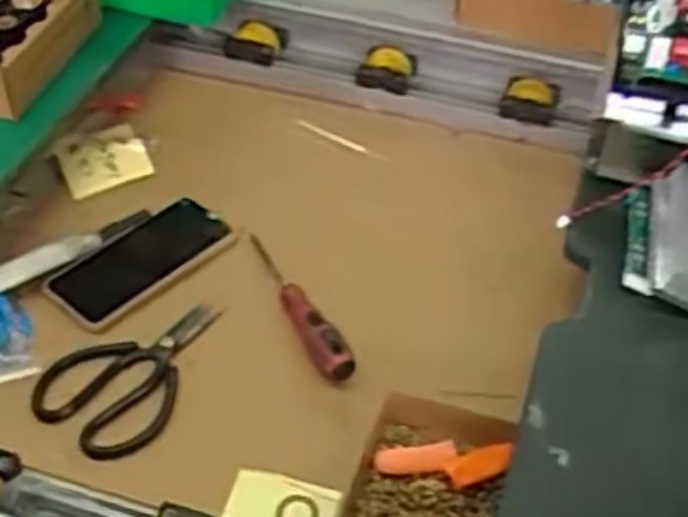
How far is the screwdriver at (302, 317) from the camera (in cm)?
78.8
